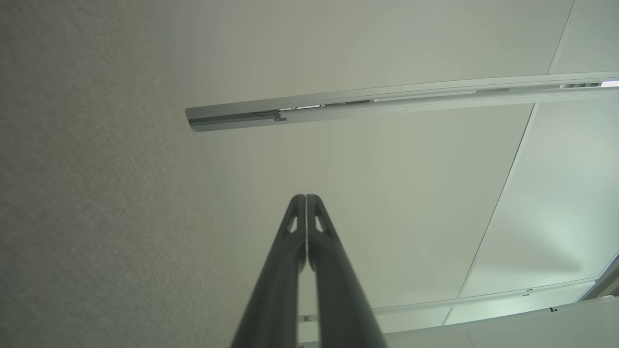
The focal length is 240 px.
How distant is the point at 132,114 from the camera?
0.204 meters

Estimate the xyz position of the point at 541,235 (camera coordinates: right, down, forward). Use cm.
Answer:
(104.8, 24.1, 101.9)

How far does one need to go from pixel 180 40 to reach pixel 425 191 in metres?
0.858

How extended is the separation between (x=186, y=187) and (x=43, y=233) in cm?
17.0

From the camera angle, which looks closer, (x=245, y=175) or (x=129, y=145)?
(x=129, y=145)

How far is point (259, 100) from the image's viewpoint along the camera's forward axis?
637mm

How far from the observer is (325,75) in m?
0.613

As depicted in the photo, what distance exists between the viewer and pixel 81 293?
13.9cm

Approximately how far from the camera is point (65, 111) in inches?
5.52

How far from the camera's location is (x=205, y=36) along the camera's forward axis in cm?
54.9

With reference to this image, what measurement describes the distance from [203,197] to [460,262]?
45.16 inches

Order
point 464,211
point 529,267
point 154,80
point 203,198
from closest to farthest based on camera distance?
1. point 154,80
2. point 203,198
3. point 464,211
4. point 529,267

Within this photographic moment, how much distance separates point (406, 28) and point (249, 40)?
1.252ft

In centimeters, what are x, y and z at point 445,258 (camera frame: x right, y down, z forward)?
(59.9, 33.6, 102.6)

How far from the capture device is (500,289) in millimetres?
1175

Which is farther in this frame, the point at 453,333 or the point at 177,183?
the point at 453,333

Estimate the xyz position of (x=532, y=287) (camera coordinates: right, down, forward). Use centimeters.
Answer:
(116.1, 54.7, 117.1)

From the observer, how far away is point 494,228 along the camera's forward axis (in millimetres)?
975

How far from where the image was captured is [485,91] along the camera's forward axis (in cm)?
68.2

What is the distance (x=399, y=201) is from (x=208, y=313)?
72.2 cm

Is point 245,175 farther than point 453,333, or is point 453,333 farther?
point 453,333

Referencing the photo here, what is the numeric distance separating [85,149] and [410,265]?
44.40 inches

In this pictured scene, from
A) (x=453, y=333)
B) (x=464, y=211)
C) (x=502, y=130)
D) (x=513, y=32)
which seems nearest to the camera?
(x=513, y=32)
